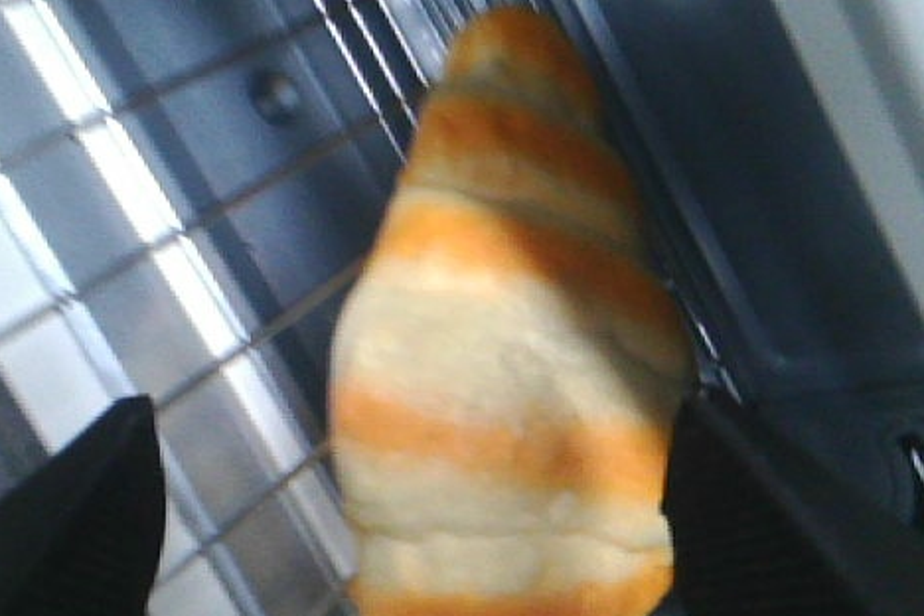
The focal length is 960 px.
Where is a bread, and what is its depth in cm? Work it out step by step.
Pixel: (512, 352)
Opposite edges: (332, 350), (690, 350)
Size in pixels = 690 - 332 = 358 px
Actual size ~ 6.2 cm
Distance from the camera = focal length * actual size / size in pixels = 960 * 6.2 / 358 = 16.6 cm
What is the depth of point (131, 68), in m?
0.213
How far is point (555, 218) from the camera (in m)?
0.165
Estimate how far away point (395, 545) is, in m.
0.155
